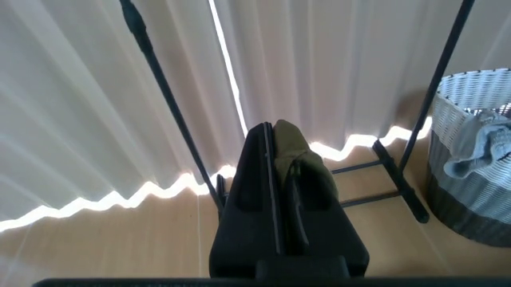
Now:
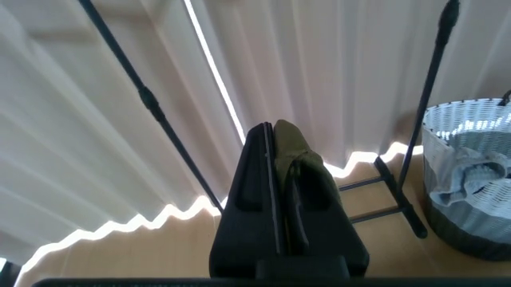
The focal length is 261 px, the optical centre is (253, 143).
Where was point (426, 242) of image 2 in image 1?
[428, 227]
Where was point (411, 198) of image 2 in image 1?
[411, 182]
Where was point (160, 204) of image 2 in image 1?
[139, 180]
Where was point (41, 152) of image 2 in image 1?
out of view
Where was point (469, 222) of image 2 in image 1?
[481, 200]
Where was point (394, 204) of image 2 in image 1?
[394, 188]
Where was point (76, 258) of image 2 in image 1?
[36, 238]
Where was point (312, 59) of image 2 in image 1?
[322, 14]
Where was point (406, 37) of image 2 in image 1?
out of view
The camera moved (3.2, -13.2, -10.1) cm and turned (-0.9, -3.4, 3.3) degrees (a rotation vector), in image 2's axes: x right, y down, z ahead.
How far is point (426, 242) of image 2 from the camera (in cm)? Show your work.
In image 1: (428, 227)
Lens distortion: small
Without the rotation = (428, 227) rotated by (0.9, 3.4, -3.3) degrees = (455, 215)
Shift in x = 455 - 426 = 29 px
Pixels from centre = 455 - 253 = 202 px
Depth = (focal length * move right - pixels from centre * move ahead) / shift = (261 * 3.2 - 202 * (-10.1)) / 29 = (835.2 - (-2040.2)) / 29 = 2875.4 / 29 = 99.2 cm
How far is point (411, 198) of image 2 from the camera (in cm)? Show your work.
In image 1: (411, 182)
Lens distortion: small
Without the rotation = (411, 182) rotated by (0.9, 3.4, -3.3) degrees = (435, 169)
Shift in y = 169 - 198 = -29 px
Pixels from centre = 169 - 143 = 26 px
Depth = (focal length * move down - pixels from centre * move ahead) / shift = (261 * (-13.2) - 26 * (-10.1)) / (-29) = (-3445.2 - (-262.6)) / (-29) = -3182.6 / (-29) = 109.7 cm
